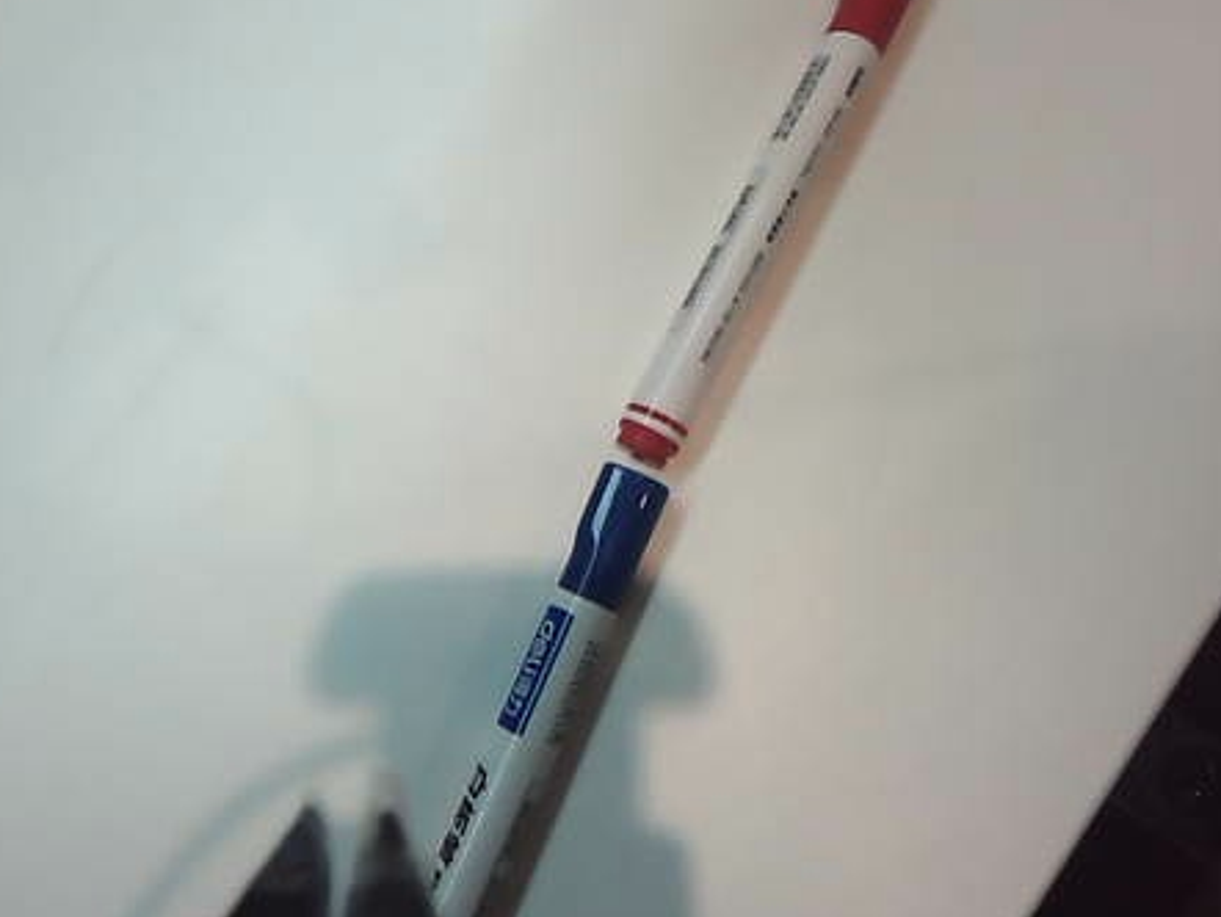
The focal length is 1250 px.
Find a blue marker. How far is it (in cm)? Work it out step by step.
Location: (564, 658)
Edge pixels: (505, 690), (579, 723)
Size in the image = √((579 − 505)² + (723 − 690)²) = 81 px
Real size ≈ 1.8 cm
Distance = focal length × real size ÷ size in the image = 1250 × 1.8 ÷ 81 = 27.8 cm
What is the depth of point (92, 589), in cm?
31.4
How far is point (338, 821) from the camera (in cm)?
28.7
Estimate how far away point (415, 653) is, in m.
0.294
